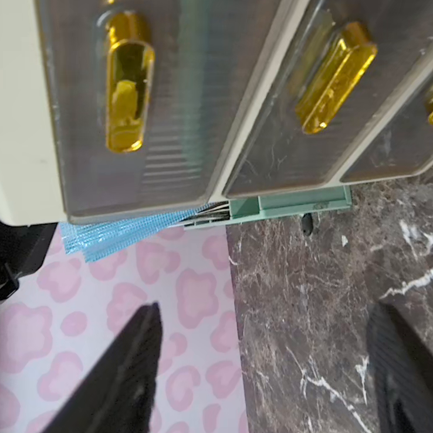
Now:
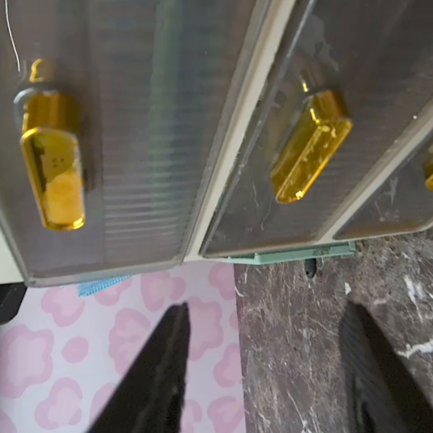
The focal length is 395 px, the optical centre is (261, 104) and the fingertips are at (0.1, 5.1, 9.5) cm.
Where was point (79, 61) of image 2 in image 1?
out of view
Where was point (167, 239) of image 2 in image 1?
[193, 183]
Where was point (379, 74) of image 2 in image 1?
[396, 10]
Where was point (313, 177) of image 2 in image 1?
[336, 107]
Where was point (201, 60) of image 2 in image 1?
out of view
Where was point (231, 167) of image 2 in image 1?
[264, 98]
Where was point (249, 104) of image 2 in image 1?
[289, 33]
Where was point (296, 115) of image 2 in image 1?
[325, 47]
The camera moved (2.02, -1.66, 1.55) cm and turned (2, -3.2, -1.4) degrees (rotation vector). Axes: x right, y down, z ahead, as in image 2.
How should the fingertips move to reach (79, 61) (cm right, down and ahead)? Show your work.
Same point in image 1: out of view, so can't triangulate
Depth by eye: about 9.0 cm
Right of the camera = (x - centre x) * depth / focal length = (79 - 261) * 9.0 / 395 = -4.1 cm
Down from the camera = (y - centre y) * depth / focal length = (61 - 104) * 9.0 / 395 = -1.0 cm
Offset = (right, down, depth) - fingertips = (-4.1, -1.0, 9.0) - (0.1, 5.1, 9.5) = (-4.2, -6.1, -0.5) cm
Between the fingers? no
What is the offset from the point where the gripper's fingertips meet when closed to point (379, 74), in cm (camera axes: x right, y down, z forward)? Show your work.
Same point in image 1: (396, 10)
Lens distortion: small, but non-square pixels can throw off triangulation
Depth by eye: about 11.6 cm
Right of the camera = (x - centre x) * depth / focal length = (379 - 261) * 11.6 / 395 = 3.5 cm
Down from the camera = (y - centre y) * depth / focal length = (74 - 104) * 11.6 / 395 = -0.9 cm
Offset = (right, down, depth) - fingertips = (3.5, -0.9, 11.6) - (0.1, 5.1, 9.5) = (3.4, -6.0, 2.1) cm
Between the fingers? no
